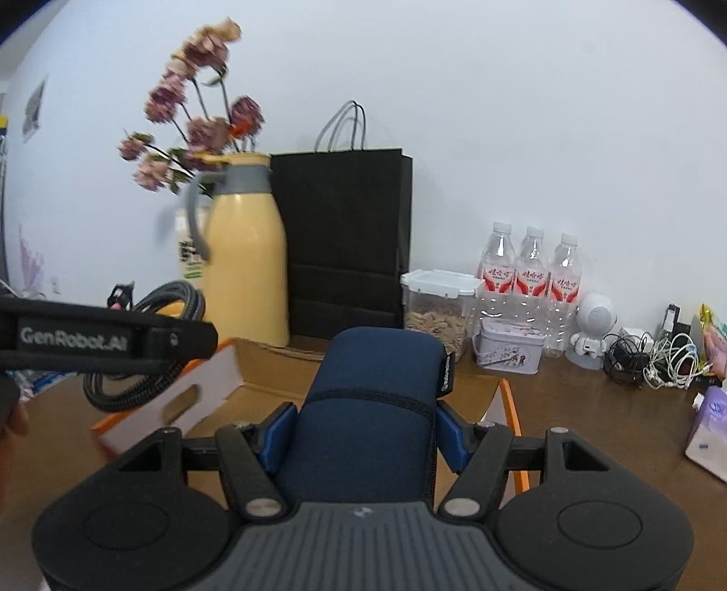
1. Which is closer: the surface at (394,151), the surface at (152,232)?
the surface at (394,151)
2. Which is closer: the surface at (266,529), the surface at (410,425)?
the surface at (266,529)
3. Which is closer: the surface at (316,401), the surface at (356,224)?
the surface at (316,401)
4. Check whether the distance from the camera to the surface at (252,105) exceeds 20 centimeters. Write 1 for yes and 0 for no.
1
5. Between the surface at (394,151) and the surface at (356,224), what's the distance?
approximately 13.1 centimeters
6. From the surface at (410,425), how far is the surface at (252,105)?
approximately 53.5 centimeters
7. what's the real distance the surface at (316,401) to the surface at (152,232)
approximately 92.9 centimeters
